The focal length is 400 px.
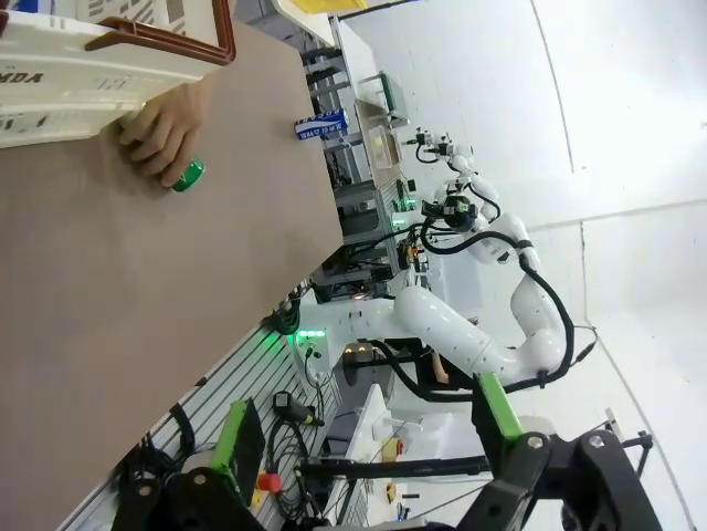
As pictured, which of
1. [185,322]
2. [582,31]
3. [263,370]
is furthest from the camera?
[582,31]

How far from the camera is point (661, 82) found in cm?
275.6

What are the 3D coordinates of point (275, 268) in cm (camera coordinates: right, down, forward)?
(-17.1, -1.4, 94.1)

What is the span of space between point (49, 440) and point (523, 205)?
389.4 centimetres

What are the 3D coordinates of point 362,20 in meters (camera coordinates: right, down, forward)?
(0.143, -2.393, 3.278)

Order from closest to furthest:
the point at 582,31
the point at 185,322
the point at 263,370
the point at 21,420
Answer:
1. the point at 21,420
2. the point at 185,322
3. the point at 263,370
4. the point at 582,31

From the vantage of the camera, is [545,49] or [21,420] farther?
[545,49]

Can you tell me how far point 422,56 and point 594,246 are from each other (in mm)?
2471

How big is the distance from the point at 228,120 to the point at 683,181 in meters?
4.368

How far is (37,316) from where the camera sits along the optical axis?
308 mm

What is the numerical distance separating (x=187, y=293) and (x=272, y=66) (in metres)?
0.794

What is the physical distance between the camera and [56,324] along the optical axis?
0.333 metres

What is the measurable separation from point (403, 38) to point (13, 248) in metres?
3.770

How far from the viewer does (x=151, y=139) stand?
0.440 metres

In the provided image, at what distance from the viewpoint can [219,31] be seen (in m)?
0.320

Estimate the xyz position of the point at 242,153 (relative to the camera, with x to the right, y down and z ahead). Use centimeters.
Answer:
(-23.1, -26.4, 83.3)

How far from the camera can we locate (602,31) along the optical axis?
276.8cm

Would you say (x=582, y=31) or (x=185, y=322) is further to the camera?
(x=582, y=31)

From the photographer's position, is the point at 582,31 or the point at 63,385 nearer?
the point at 63,385

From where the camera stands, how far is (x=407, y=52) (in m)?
3.309

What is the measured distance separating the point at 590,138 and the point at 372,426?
3385 millimetres

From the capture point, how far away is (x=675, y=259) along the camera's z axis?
325.4 centimetres

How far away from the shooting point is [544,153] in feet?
10.935
